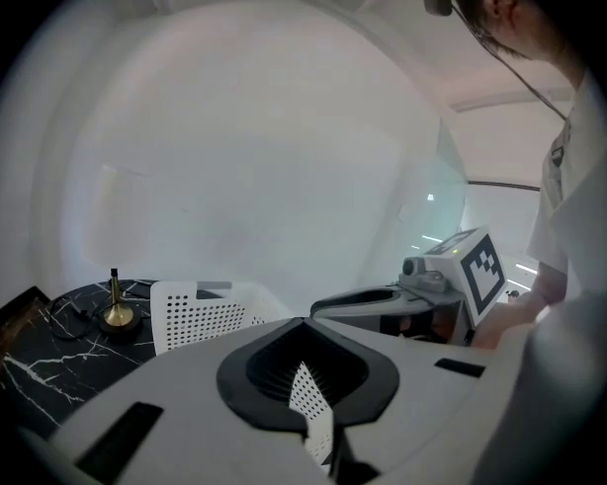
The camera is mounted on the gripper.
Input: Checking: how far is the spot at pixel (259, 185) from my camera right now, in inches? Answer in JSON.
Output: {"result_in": 21.3}
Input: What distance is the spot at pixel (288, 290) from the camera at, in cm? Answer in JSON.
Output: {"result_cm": 69.2}
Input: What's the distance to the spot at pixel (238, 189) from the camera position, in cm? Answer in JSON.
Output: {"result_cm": 51.8}
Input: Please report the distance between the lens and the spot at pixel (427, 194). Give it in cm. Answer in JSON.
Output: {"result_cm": 86.8}
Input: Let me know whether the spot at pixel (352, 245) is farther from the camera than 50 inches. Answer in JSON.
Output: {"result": false}
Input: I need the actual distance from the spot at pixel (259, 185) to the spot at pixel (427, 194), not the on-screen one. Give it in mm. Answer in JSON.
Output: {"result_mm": 1118}
